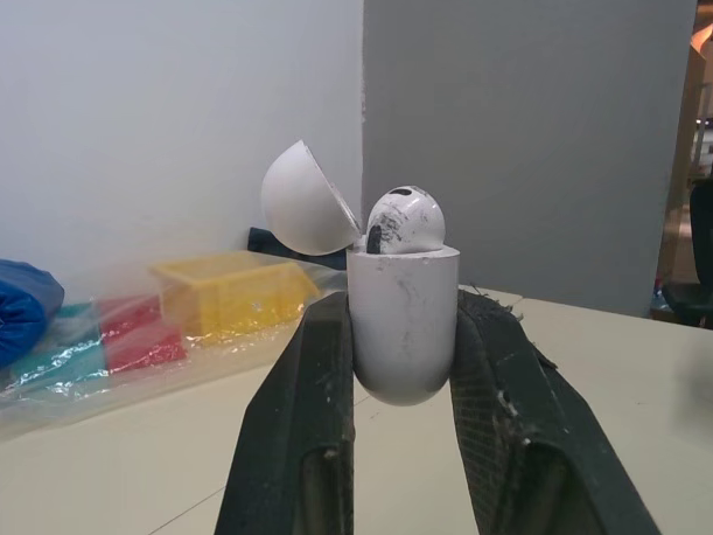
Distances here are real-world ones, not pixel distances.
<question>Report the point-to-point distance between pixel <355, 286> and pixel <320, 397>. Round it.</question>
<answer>~1 inch.</answer>
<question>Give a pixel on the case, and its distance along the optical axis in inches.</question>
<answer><403, 325>, 3 inches</answer>
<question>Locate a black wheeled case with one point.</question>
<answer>Not in the image.</answer>
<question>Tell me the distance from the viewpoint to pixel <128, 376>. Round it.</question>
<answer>~17 inches.</answer>
